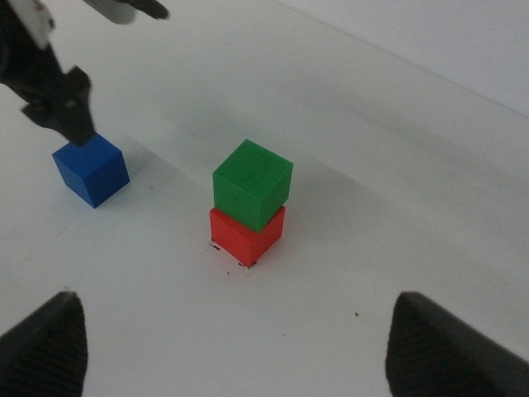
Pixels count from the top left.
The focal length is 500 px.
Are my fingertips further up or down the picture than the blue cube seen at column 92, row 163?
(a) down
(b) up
(a) down
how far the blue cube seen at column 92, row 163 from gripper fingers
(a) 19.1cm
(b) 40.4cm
(b) 40.4cm
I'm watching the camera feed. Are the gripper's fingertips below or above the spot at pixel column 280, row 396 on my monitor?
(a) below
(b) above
(b) above
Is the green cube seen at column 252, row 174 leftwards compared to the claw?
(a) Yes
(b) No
(b) No
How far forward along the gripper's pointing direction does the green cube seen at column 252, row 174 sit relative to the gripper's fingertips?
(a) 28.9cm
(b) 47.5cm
(a) 28.9cm
